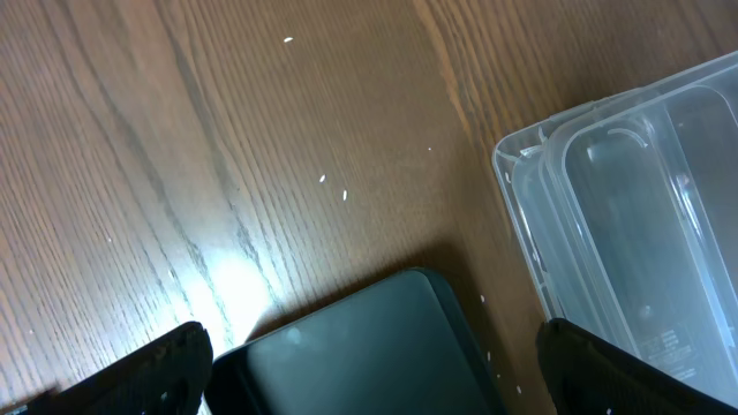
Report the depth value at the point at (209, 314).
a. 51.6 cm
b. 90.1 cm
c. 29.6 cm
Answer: c. 29.6 cm
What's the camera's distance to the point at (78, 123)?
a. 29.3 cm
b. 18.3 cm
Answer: a. 29.3 cm
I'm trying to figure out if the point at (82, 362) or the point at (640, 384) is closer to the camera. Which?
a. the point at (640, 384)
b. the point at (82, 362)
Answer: a. the point at (640, 384)
